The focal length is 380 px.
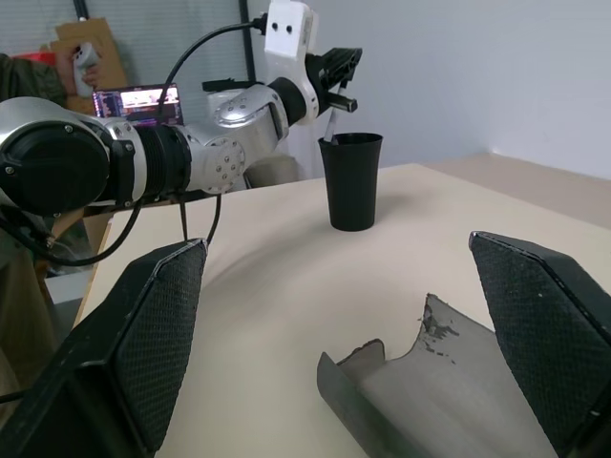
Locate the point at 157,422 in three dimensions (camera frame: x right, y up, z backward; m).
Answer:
(-0.026, -0.036, -0.068)

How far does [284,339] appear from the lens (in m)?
0.31

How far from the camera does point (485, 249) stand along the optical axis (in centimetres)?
9.3

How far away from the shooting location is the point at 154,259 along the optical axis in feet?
0.26

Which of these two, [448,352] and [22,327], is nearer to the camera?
[448,352]

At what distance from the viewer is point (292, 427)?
0.23 meters

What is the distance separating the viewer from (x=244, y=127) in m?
0.34

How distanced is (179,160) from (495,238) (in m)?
0.27

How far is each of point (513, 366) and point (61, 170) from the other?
0.26 metres

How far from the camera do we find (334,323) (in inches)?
12.67

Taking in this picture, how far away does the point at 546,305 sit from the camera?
0.07 meters

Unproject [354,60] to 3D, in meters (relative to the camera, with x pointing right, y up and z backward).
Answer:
(0.058, 0.186, -0.424)

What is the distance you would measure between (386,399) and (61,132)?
265 mm

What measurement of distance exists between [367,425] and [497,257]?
15.5 centimetres

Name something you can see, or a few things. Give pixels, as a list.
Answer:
- white-barrelled marker [334, 113]
- tall dark tapered cup [352, 181]

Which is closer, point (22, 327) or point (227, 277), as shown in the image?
point (227, 277)

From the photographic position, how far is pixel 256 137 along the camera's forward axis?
0.36 meters

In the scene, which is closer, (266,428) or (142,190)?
(266,428)
